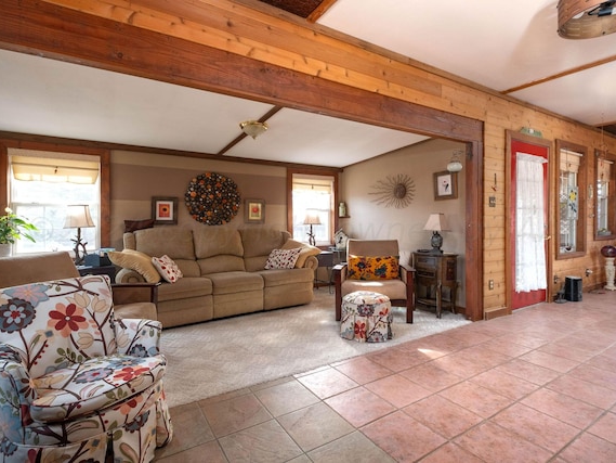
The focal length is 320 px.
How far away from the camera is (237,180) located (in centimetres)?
521

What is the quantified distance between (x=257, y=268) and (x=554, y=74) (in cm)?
414

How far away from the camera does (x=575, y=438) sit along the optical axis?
65.1 inches

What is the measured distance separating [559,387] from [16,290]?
3.31 m

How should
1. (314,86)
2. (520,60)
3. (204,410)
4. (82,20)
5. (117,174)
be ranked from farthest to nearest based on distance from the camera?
(117,174) > (520,60) > (314,86) > (204,410) > (82,20)

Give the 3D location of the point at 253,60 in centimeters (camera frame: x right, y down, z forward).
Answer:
(-36, -114, 212)

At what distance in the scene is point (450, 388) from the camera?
2.16m

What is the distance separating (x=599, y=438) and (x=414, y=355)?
1218 mm

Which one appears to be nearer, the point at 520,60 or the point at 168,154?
the point at 520,60

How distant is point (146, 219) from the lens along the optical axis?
448 cm

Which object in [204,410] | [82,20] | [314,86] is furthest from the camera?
[314,86]

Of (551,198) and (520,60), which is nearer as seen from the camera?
(520,60)

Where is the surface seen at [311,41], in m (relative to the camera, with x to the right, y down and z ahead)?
(0.02, -1.42, 2.37)

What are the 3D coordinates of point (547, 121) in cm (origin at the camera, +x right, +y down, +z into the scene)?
(325, -149, 435)

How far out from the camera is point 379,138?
14.3 ft

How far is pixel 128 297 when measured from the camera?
8.80ft

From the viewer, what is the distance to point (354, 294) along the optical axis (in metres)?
3.28

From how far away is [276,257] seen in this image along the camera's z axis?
464 cm

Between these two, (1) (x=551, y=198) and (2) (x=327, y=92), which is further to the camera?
(1) (x=551, y=198)

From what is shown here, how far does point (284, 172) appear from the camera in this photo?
18.5 ft

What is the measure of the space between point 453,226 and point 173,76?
3535 millimetres

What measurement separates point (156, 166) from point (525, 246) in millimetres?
5080

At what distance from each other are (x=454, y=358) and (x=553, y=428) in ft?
2.99
